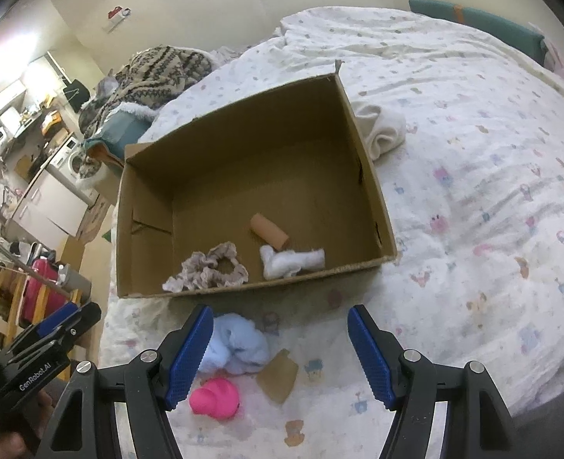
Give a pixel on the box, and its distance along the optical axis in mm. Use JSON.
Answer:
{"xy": [365, 165], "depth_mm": 179}

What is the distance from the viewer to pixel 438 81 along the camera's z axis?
37.2cm

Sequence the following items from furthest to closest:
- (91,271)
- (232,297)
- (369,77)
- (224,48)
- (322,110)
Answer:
(91,271) > (224,48) > (369,77) > (232,297) > (322,110)

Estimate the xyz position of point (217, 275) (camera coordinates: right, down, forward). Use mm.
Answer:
(-74, 53, 266)

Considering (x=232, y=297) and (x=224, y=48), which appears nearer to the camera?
(x=232, y=297)

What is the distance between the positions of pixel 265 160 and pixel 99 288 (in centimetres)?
159.6

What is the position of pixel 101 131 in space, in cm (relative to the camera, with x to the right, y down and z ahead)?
(-46.9, -26.7, 45.3)

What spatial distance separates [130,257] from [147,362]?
22.9 centimetres

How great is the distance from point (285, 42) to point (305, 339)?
1154 millimetres

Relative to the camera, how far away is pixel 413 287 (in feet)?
0.640

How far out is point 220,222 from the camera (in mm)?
310

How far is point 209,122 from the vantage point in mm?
238

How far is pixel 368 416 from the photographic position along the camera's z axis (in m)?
0.139

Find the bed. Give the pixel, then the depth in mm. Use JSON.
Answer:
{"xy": [478, 219], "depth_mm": 207}

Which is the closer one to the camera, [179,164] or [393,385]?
[393,385]

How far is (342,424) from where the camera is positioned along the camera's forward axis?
142 millimetres

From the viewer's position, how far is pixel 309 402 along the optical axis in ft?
0.552

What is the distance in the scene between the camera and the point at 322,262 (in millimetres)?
243

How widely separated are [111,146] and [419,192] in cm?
67.2
